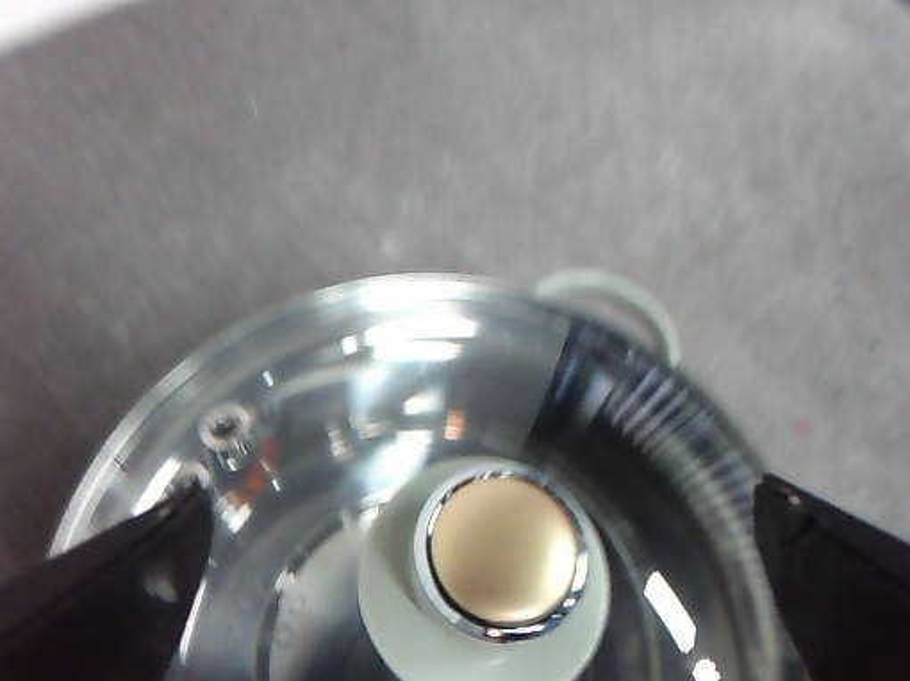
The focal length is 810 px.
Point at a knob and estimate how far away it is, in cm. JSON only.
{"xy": [505, 555], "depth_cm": 21.0}
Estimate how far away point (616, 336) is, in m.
0.321
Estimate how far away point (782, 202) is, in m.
0.566
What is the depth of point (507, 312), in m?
0.321
